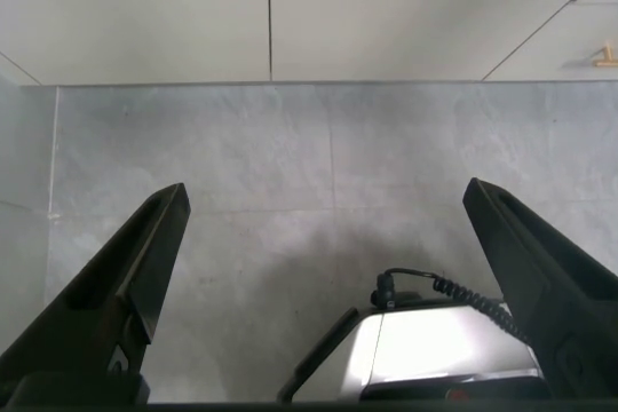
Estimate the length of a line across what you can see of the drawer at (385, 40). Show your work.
True size ≈ 40.6 cm
Edge pixels: (272, 40), (523, 40)
Size in pixels = 523 − 272 = 251 px
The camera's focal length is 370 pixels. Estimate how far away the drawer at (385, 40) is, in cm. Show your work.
Distance from the camera = focal length × true size ÷ size in pixels = 370 × 40.6 ÷ 251 = 59.8 cm
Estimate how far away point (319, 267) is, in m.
0.722
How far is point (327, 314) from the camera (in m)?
0.705
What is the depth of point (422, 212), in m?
0.752
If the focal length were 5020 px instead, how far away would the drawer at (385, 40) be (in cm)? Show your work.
Distance from the camera = focal length × true size ÷ size in pixels = 5020 × 40.6 ÷ 251 = 812.0 cm
